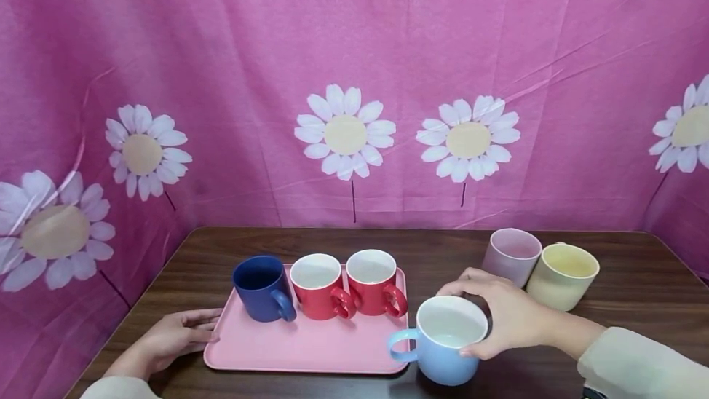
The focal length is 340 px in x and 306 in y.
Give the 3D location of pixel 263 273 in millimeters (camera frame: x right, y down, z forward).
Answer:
(-141, 127, 517)

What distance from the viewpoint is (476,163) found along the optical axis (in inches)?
25.88

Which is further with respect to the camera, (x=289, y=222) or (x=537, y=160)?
(x=289, y=222)

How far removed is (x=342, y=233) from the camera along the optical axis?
2.445 feet

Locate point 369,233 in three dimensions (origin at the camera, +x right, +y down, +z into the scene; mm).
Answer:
(34, 84, 733)

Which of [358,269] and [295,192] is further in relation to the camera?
[295,192]

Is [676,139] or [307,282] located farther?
[676,139]

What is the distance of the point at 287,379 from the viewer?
454 mm

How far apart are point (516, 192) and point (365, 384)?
0.49 meters

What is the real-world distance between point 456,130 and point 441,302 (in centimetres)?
36.4

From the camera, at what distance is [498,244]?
0.55m

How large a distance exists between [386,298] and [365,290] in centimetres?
3.8

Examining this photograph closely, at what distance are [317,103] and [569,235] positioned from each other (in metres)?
0.58

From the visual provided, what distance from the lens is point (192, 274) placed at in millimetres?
647

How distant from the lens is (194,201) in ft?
2.42

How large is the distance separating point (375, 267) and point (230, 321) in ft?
0.84

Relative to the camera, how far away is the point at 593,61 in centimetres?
53.7

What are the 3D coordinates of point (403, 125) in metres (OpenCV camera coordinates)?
(0.091, -0.150, 0.630)

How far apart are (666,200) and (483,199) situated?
1.175 feet

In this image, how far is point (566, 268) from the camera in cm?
49.9

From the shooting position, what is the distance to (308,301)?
51.5 centimetres
